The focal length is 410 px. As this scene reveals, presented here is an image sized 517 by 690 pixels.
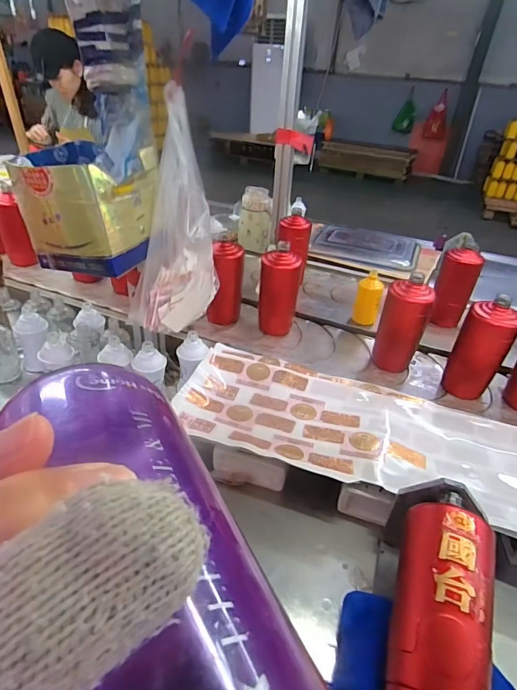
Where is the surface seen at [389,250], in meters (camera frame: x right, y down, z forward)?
(0.389, -0.281, 1.205)

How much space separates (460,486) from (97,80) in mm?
619

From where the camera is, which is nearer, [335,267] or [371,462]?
[371,462]

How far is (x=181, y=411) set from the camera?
618 mm

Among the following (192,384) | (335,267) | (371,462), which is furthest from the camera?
(335,267)

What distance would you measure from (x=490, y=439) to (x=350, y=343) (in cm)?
33.5

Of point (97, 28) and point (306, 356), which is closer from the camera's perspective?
point (97, 28)

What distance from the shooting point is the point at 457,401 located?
2.453ft

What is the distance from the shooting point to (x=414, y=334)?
746mm

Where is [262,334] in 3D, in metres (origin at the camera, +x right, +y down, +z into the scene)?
(0.009, -0.023, 0.888)

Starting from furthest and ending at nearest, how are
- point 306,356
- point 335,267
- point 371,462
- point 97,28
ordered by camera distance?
1. point 335,267
2. point 306,356
3. point 371,462
4. point 97,28

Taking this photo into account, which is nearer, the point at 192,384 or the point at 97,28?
the point at 97,28

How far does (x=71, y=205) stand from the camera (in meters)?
0.478

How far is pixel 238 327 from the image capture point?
0.912m

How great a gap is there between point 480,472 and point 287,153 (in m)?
0.929

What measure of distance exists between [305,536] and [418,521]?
0.164 meters

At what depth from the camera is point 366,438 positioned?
600mm

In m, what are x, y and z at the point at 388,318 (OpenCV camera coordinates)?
(0.243, -0.049, 0.764)

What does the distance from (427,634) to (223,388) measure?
43.3 cm

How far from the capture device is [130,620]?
6.1 centimetres

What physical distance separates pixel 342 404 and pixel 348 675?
1.181 ft

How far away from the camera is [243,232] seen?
131.2cm

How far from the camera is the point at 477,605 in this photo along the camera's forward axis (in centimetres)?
34.7
